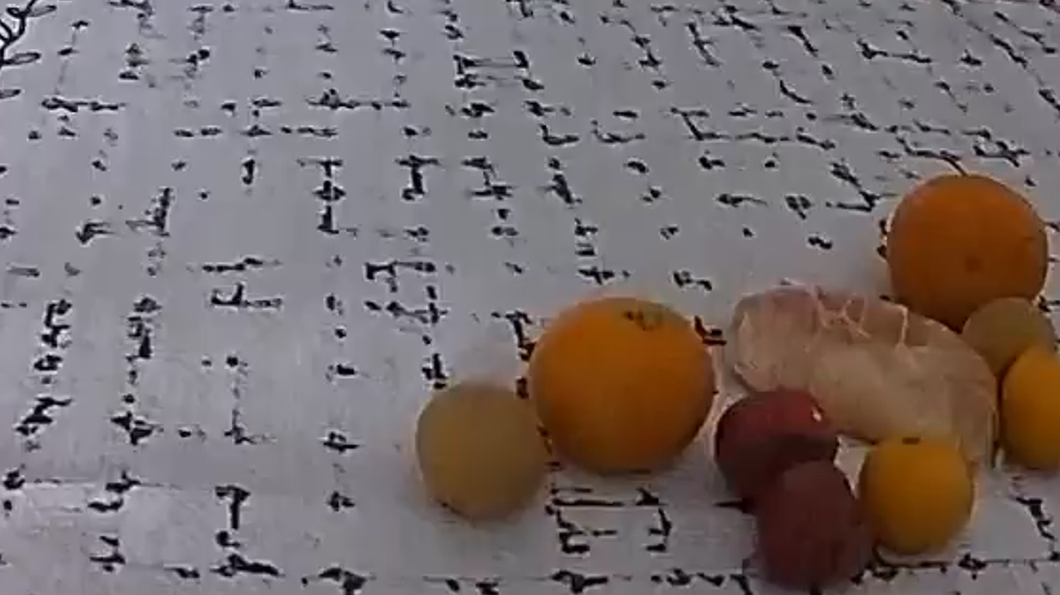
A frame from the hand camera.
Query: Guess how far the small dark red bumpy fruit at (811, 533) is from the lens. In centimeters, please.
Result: 27.4cm
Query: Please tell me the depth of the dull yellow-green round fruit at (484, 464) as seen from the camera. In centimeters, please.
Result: 28.2cm
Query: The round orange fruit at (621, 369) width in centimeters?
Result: 3.9cm
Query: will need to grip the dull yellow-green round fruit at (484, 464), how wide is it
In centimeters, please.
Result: 2.6cm
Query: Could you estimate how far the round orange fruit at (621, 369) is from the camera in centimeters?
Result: 29.5cm
